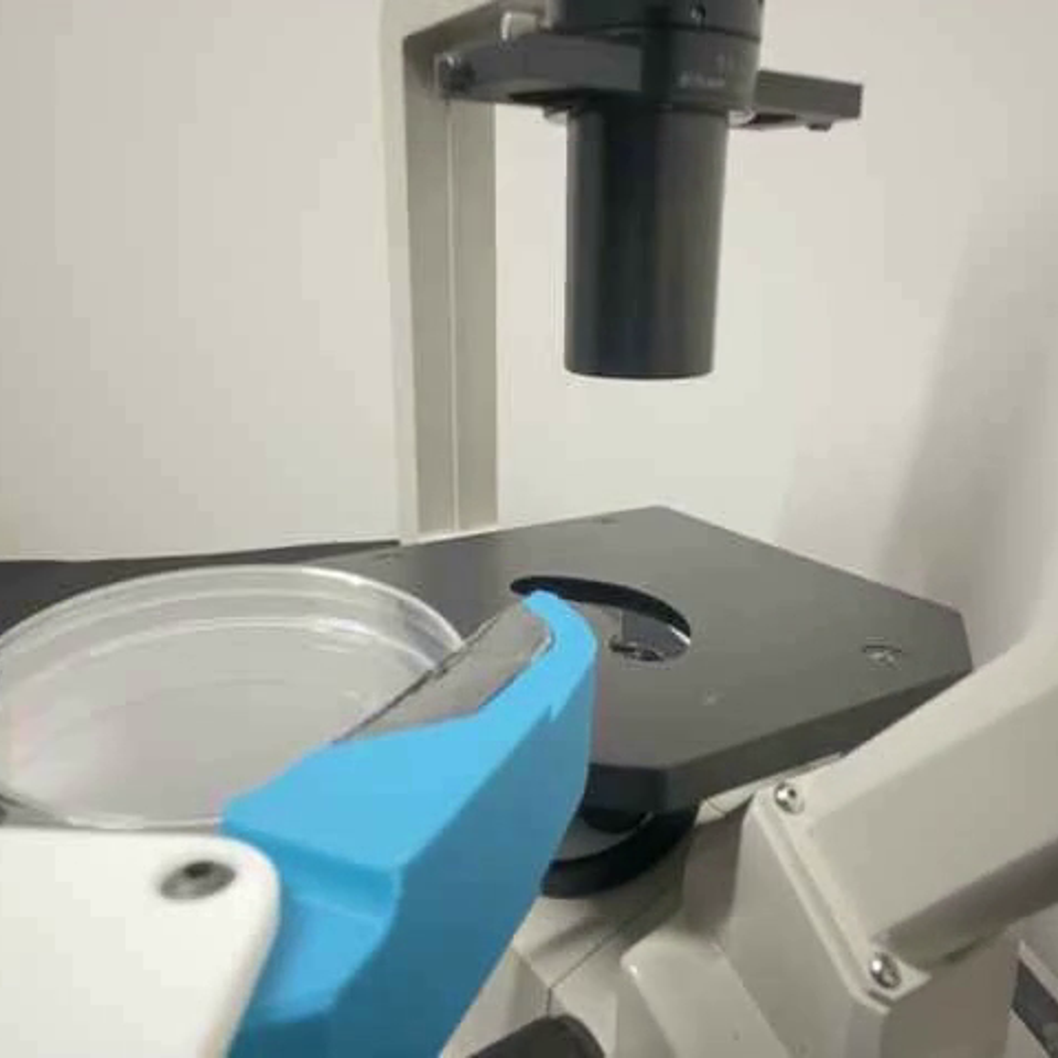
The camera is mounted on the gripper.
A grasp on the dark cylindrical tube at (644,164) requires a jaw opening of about four centimetres.
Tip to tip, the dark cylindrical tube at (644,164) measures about seven centimetres.
